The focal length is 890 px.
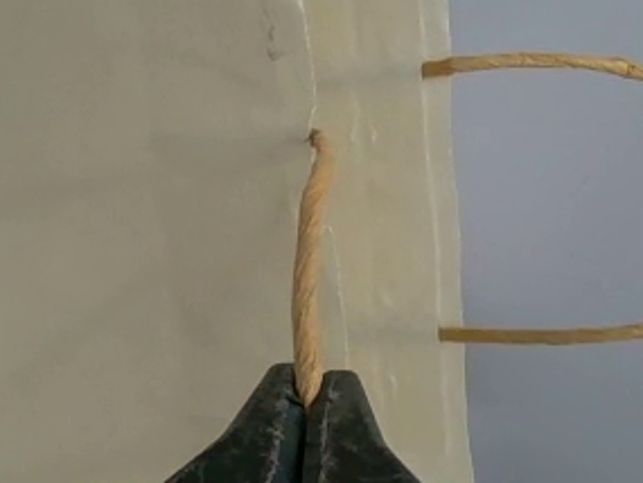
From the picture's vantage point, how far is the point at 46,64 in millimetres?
231

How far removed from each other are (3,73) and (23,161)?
0.91 inches

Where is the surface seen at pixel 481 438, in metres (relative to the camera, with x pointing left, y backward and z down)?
(-0.172, -0.938, 0.212)

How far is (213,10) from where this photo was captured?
0.678 ft

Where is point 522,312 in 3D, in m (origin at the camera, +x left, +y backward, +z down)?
(-0.197, -0.860, 0.070)

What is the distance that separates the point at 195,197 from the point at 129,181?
0.019m

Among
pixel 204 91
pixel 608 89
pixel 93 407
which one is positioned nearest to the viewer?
pixel 204 91

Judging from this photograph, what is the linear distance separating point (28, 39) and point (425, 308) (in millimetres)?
133

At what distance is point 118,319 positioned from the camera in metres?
0.236

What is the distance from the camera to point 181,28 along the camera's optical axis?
0.213m

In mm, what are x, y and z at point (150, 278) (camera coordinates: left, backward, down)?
(44, -230, 10)

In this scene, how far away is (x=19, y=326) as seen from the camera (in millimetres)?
247

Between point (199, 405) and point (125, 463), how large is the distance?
3.0cm

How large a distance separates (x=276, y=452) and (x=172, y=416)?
13.6 cm

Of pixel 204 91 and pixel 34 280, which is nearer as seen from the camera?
pixel 204 91

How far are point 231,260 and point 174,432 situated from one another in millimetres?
50

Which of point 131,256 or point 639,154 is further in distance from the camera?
point 639,154

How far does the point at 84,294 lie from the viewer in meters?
0.238

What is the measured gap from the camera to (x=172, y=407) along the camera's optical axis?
23.2 cm

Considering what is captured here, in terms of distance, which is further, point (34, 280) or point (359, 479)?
point (34, 280)

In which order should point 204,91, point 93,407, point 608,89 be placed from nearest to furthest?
1. point 204,91
2. point 93,407
3. point 608,89

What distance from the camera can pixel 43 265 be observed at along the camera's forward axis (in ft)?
0.792

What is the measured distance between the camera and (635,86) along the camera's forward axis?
28.83 inches
